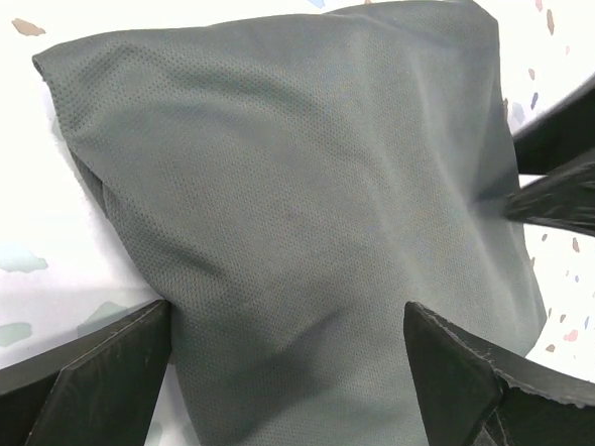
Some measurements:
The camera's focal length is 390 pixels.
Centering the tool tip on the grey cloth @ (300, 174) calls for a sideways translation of 0.4 centimeters to the right.
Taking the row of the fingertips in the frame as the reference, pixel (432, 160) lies above it.
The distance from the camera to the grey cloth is 15.9 centimeters.
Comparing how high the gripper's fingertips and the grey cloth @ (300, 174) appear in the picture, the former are lower.
